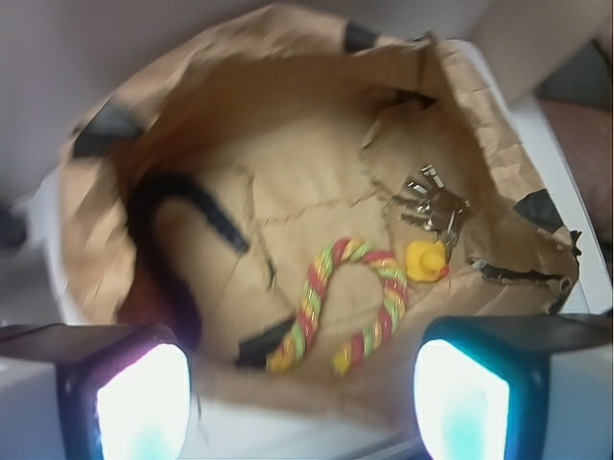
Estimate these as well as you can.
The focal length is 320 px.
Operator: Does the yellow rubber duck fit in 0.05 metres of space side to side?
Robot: Yes
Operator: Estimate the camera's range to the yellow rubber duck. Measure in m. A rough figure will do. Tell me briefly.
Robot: The camera is separated from the yellow rubber duck by 0.24 metres.
